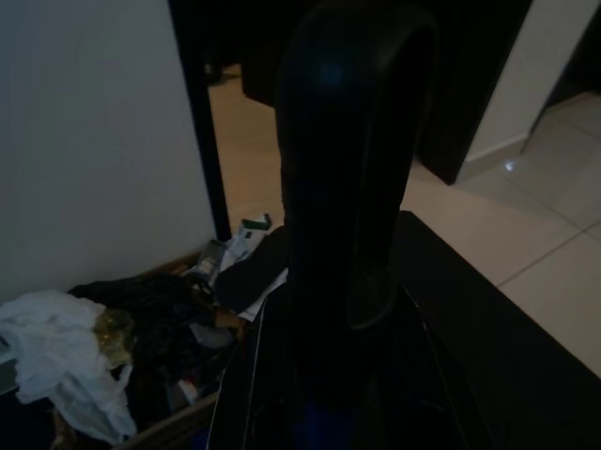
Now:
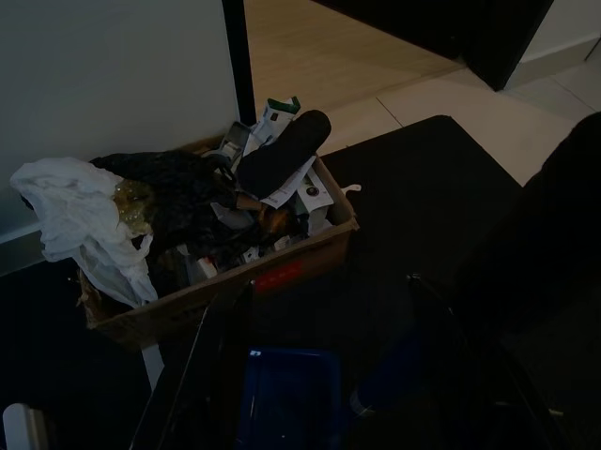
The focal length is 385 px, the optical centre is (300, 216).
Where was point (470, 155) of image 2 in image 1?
[432, 248]
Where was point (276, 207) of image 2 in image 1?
[252, 320]
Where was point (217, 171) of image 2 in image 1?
[195, 286]
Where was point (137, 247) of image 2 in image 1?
[116, 378]
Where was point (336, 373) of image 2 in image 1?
out of view
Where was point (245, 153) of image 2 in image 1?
[222, 268]
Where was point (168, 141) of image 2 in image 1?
[147, 262]
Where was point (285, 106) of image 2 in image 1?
[258, 224]
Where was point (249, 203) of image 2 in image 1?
[228, 321]
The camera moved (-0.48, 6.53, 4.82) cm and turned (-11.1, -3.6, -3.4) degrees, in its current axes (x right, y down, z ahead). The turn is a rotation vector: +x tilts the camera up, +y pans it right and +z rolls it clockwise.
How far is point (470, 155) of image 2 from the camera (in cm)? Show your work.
Same point in image 1: (432, 248)
Lens distortion: small
Corrected for the turn = (432, 248) rotated by (11.1, 3.6, 3.4) degrees = (460, 182)
Shift in y = 182 - 155 = 27 px
Pixels from centre = 182 - 216 = -34 px
Depth = (focal length · move down - pixels from centre · move ahead) / shift = (385 · 6.53 - (-34) · 4.82) / 27 = (2514.05 - (-163.88)) / 27 = 2677.93 / 27 = 99.2 cm
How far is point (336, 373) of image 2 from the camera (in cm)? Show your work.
Same point in image 1: out of view, so can't triangulate
Estimated depth ≈ 56.0 cm
